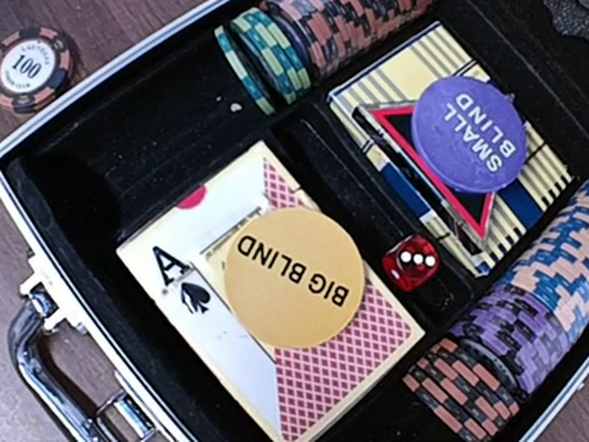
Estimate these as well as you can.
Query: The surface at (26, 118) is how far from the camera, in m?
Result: 0.200 meters.
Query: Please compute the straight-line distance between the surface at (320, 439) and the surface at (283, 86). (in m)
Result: 0.125 meters.
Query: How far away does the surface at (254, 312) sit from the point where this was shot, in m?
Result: 0.167 meters.
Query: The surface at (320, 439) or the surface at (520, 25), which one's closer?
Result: The surface at (320, 439).
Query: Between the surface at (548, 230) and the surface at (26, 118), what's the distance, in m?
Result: 0.222 meters.
